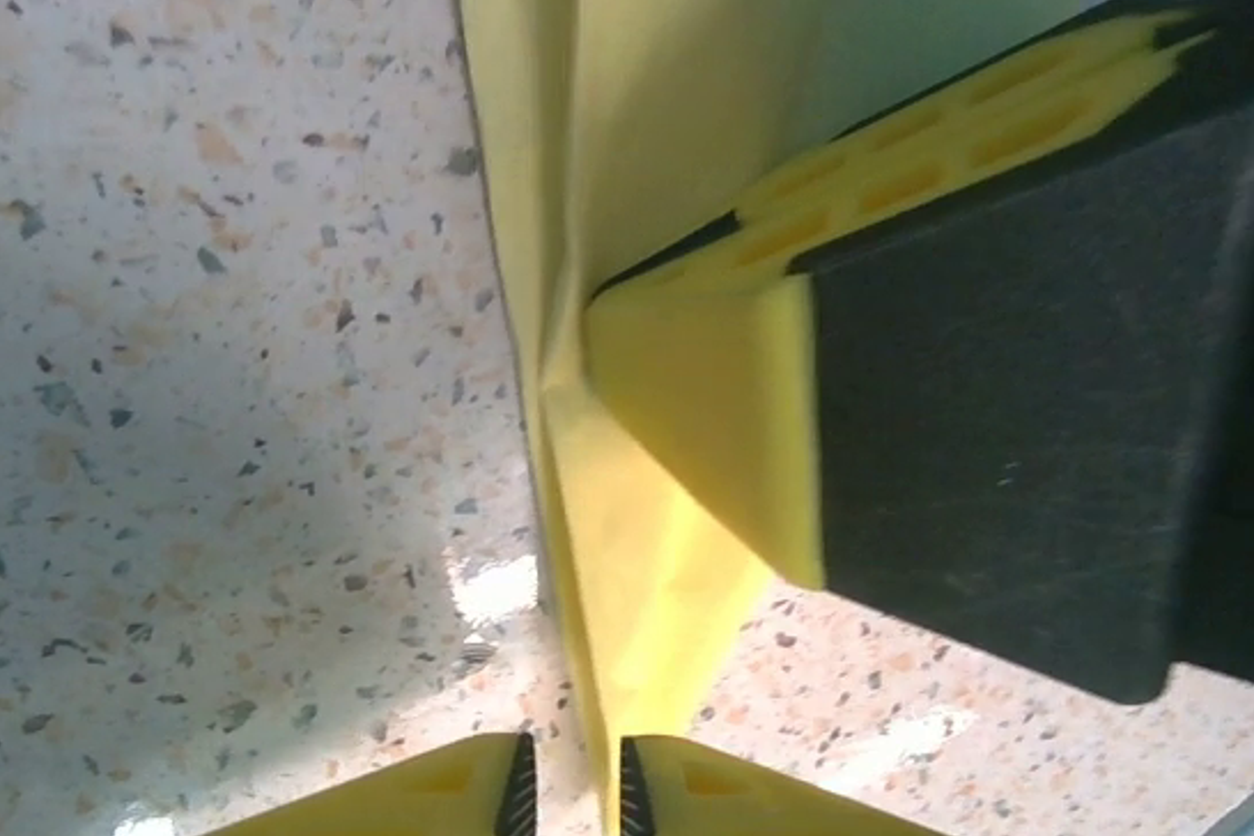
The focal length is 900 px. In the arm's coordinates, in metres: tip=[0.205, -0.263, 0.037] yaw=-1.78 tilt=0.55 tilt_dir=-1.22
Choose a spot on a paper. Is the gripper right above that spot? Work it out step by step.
Paper: at (658, 129)
Where the gripper would land: (477, 670)
Offset right in the image ≈ 0.025 m
Offset up in the image ≈ 0.070 m
Image right, in the arm's axes = (cos(yaw), sin(yaw)) = (cos(-1.78), sin(-1.78)) = (-0.208, -0.978)
Image up, in the arm's axes = (-sin(yaw), cos(yaw)) = (0.978, -0.208)
Move = offset right · image right + offset up · image up = 0.025 · (-0.208, -0.978) + 0.070 · (0.978, -0.208) = (0.063, -0.039) m
Goal = tip + move = (0.205, -0.263) + (0.063, -0.039) = (0.268, -0.302) m
Distance to move = √(0.063² + (-0.039)²) = 0.074 m
Lined up (within 0.02 m)? 0.074 ≥ 0.02, so no
